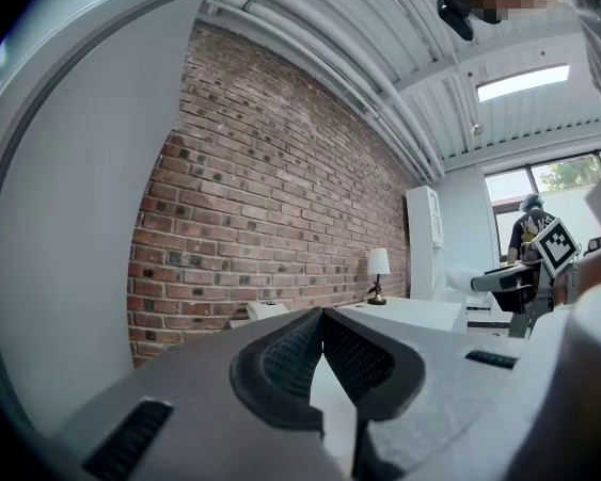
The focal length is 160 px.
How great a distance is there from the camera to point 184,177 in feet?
1.793

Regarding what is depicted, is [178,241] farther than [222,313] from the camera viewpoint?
No

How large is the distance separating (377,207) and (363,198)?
22.2 centimetres

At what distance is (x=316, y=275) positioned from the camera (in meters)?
0.874

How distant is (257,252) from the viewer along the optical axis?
0.705 metres

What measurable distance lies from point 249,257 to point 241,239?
0.083 metres

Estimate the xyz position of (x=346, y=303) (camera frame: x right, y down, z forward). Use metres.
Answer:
(0.292, 0.415, 0.990)

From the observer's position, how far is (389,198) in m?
1.472

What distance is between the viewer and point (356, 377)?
6.6 cm

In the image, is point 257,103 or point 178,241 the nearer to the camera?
point 178,241

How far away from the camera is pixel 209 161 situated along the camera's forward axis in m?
0.602

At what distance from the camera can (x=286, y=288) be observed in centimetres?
76.6

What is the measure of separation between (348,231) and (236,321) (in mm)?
832

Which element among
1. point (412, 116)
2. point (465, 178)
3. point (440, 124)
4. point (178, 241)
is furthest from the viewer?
point (465, 178)

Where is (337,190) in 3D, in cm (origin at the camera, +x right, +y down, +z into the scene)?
(24.7, -33.7, 102.7)

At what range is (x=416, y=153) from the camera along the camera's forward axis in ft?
5.389

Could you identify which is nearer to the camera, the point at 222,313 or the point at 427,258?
the point at 222,313

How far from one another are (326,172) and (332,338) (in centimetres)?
103.3

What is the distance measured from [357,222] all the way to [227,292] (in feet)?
3.049

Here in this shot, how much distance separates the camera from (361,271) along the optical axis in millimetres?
1102

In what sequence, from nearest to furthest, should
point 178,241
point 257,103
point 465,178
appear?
point 178,241, point 257,103, point 465,178

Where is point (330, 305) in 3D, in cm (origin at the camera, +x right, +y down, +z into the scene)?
(17.1, 38.8, 91.1)

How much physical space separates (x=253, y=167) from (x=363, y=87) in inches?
50.31
